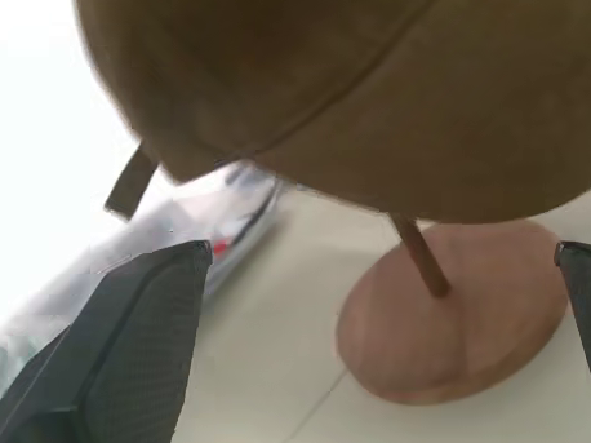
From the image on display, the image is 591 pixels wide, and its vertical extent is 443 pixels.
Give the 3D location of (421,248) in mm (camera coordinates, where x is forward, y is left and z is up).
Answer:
(284, -71, -15)

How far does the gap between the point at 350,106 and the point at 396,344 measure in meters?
0.163

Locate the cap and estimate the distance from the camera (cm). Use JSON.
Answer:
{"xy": [351, 56], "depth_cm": 16.9}

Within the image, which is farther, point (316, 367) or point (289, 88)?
point (316, 367)

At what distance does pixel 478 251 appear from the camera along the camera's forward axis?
0.308 meters

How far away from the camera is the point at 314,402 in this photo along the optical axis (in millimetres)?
311

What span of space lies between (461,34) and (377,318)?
0.192 m

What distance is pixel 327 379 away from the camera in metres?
0.321

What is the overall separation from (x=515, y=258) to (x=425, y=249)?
5.4cm

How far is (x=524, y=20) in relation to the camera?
165mm

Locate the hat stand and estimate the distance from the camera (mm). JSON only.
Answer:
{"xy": [448, 322], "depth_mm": 277}

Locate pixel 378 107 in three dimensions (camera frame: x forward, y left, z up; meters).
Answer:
(0.172, -0.029, 0.039)

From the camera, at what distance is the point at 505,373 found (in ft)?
0.797

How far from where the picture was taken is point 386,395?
0.278 metres

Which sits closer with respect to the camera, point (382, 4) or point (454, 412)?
point (382, 4)

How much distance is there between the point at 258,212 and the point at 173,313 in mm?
414

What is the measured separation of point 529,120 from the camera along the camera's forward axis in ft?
0.544

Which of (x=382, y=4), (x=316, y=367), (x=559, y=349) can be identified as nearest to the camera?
(x=382, y=4)

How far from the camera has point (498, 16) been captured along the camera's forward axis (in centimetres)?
16.6
